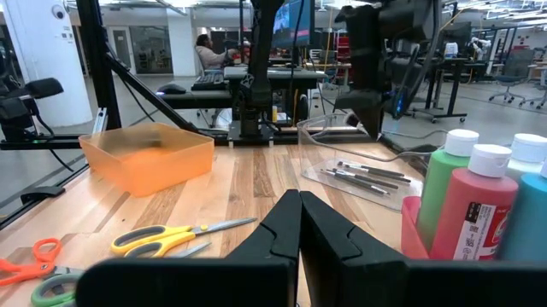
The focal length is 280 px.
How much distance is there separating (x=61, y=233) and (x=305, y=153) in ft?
1.412

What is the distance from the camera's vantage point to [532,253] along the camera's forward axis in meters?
0.239

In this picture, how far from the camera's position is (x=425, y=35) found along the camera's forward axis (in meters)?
0.375

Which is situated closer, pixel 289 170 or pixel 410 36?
pixel 410 36

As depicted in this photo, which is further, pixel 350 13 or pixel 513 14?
pixel 513 14

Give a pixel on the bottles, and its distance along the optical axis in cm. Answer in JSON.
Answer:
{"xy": [474, 213], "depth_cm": 24.0}

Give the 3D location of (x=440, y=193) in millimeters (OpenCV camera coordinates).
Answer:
(173, 39, 287)

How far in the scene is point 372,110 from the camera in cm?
45.4

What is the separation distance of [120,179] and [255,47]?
0.409 meters

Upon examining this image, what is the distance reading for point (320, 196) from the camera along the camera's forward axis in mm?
493

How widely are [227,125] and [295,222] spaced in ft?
2.822

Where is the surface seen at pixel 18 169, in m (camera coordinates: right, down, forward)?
(-2.353, 0.128, 2.543)

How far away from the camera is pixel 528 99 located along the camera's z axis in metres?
4.359

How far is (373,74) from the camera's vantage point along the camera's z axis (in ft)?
1.411

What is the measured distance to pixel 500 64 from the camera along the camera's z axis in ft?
14.914

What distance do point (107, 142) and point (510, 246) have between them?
2.350 ft

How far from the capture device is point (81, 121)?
3367 millimetres

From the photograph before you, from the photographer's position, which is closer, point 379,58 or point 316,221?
point 316,221
